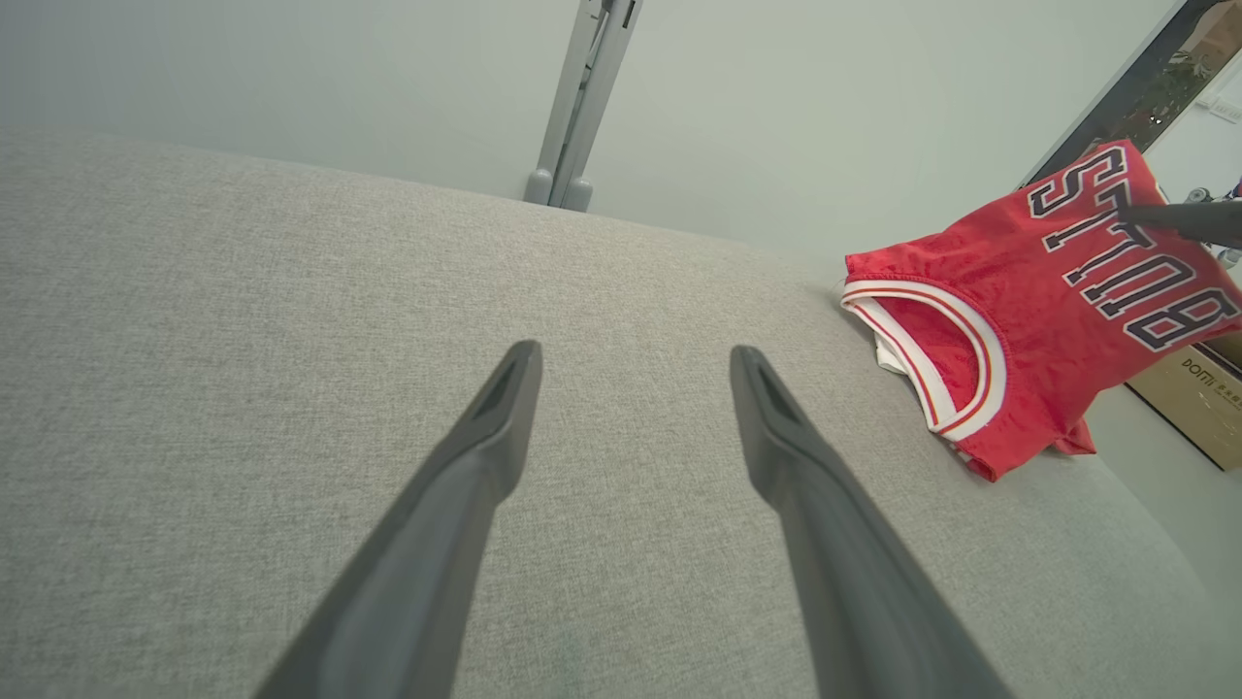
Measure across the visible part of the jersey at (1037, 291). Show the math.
Physical span ≈ 16.7 cm
Edges: (984, 206), (1099, 391)
Span in pixels = √((1099 − 984)² + (391 − 206)²) = 218 px
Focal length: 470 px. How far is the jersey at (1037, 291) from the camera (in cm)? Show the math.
Depth = focal length × physical span ÷ span in pixels = 470 × 16.7 ÷ 218 = 36.0 cm
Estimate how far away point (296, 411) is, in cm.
18.5
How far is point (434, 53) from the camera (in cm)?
59.8
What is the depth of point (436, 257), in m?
0.287
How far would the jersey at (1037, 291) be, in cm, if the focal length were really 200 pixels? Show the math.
Depth = focal length × physical span ÷ span in pixels = 200 × 16.7 ÷ 218 = 15.3 cm
